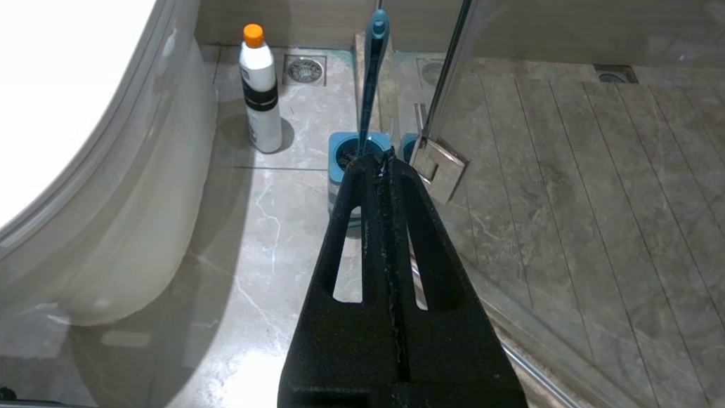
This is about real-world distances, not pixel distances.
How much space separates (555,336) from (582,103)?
0.39m

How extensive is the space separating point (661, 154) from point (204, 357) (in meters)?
0.63

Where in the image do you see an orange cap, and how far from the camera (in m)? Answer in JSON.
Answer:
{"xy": [254, 36], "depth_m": 0.686}

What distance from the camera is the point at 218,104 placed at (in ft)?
3.02

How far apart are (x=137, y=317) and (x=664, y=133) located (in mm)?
714

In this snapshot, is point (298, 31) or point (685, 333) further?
point (298, 31)

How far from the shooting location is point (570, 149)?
41.8 centimetres

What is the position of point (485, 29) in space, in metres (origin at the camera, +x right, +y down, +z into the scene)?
(0.104, -0.149, 0.386)

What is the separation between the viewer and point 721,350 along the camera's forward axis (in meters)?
0.50

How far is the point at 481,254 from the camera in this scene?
23.83 inches

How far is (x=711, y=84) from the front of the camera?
317 millimetres

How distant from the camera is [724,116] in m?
0.33

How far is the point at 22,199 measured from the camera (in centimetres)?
32.5

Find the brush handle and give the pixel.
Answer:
(373, 79)

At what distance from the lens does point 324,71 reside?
1014 mm

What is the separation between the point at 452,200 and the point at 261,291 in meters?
0.36

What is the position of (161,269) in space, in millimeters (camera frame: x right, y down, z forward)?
(-321, 104, 699)

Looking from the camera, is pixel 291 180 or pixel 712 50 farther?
pixel 291 180

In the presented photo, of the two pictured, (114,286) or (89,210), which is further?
(114,286)
